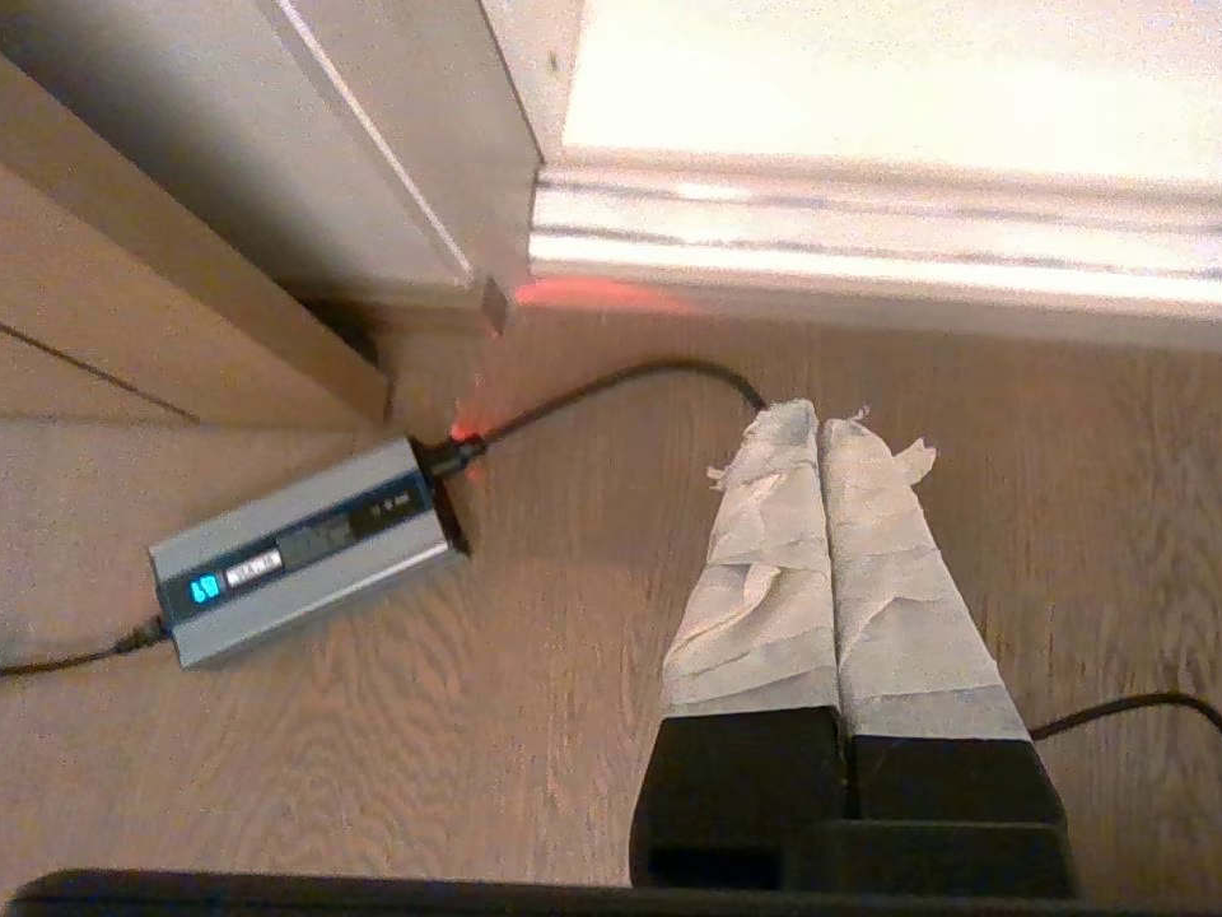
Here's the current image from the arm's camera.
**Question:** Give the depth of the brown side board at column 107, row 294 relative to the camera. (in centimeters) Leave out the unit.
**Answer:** 46.0

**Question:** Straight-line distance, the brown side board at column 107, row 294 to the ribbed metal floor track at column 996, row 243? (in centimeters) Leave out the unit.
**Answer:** 60.7

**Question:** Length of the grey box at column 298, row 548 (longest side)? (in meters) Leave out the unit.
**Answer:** 0.227

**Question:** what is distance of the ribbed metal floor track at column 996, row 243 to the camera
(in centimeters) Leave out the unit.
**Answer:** 66.7

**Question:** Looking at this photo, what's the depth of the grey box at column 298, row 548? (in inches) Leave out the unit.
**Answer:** 25.0

